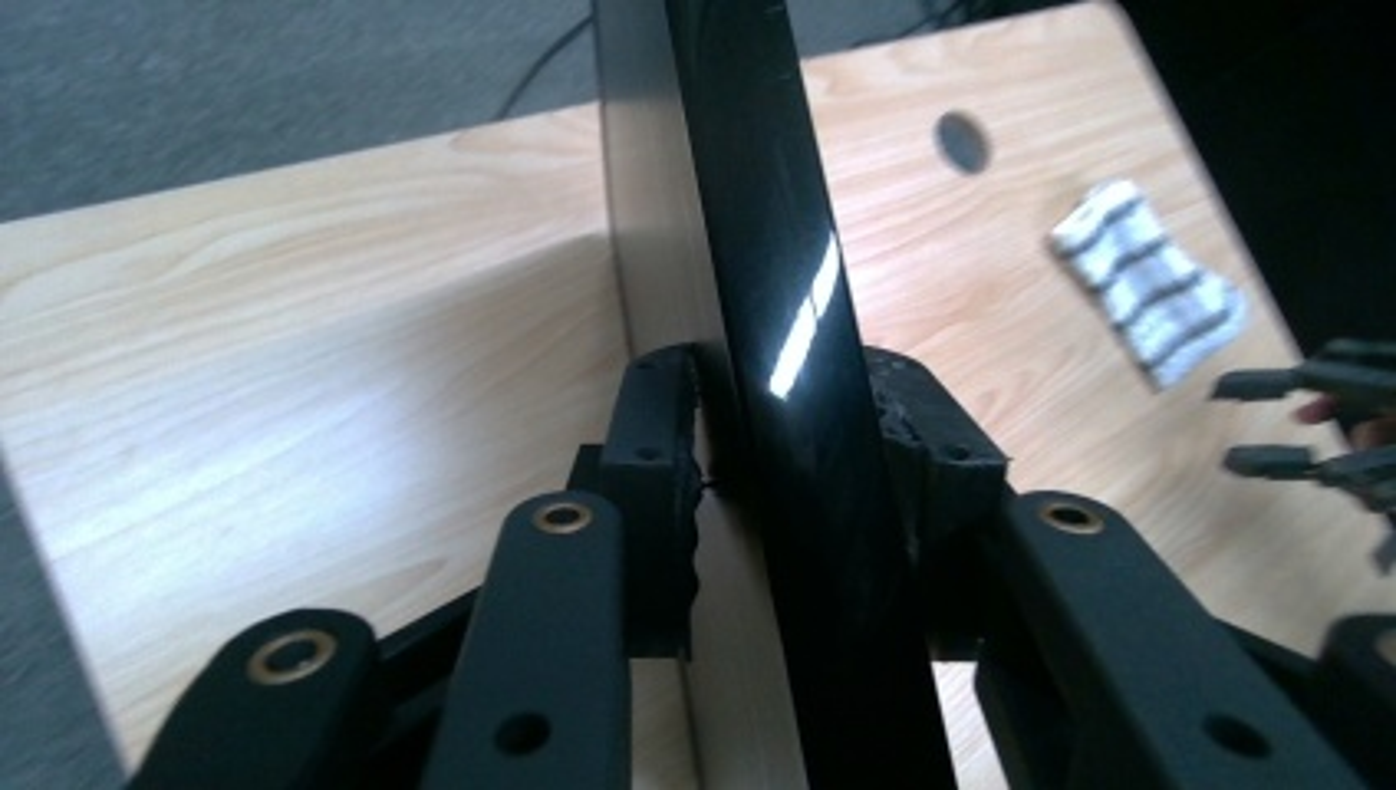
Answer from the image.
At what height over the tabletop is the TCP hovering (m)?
Around 0.245 m.

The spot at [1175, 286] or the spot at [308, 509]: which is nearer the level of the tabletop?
The spot at [308, 509].

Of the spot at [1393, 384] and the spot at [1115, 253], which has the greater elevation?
The spot at [1393, 384].

